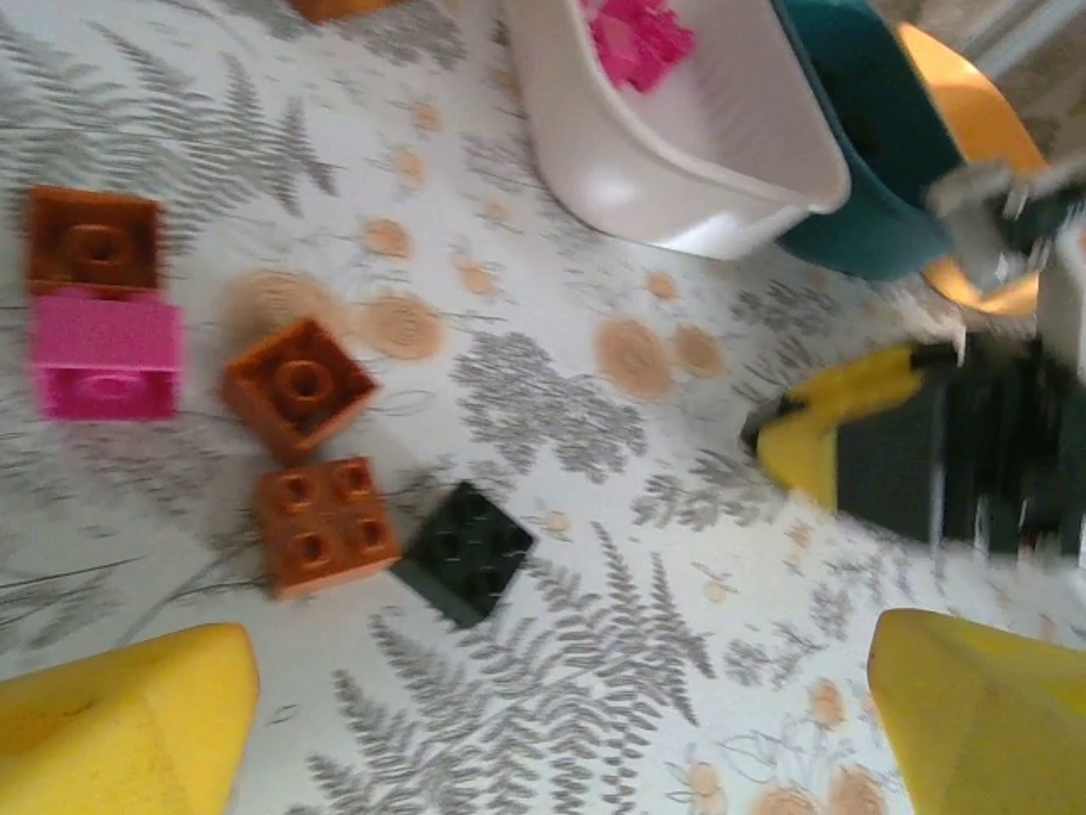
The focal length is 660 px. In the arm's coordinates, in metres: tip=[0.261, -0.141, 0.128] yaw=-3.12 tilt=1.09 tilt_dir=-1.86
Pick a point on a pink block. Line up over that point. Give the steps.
Pink block: pixel (104, 355)
Where the gripper would land: (354, 729)
Error right in the image ≈ -0.080 m
Error up in the image ≈ 0.074 m
Image right, in the arm's axes = (cos(yaw), sin(yaw)) = (cos(-3.12), sin(-3.12)) = (-1.000, -0.022)
Image up, in the arm's axes = (-sin(yaw), cos(yaw)) = (0.022, -1.000)
Move = error right × image right + error up × image up = -0.080 × (-1.000, -0.022) + 0.074 × (0.022, -1.000) = (0.082, -0.072) m
Goal = tip + move = (0.261, -0.141) + (0.082, -0.072) = (0.343, -0.213) m
Length of the move = √(0.082² + (-0.072)²) = 0.109 m
Lined up before the move (within 0.02 m)? 0.109 ≥ 0.02, so no
